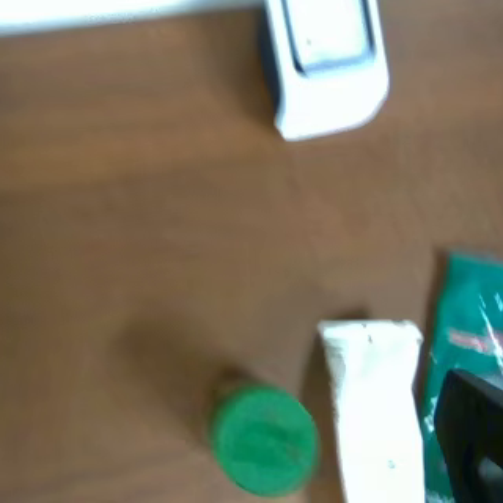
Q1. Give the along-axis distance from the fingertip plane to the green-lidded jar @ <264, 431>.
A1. 16.5 centimetres.

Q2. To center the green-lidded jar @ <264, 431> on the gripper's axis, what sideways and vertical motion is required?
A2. Right: 5.1 centimetres and down: 19.5 centimetres.

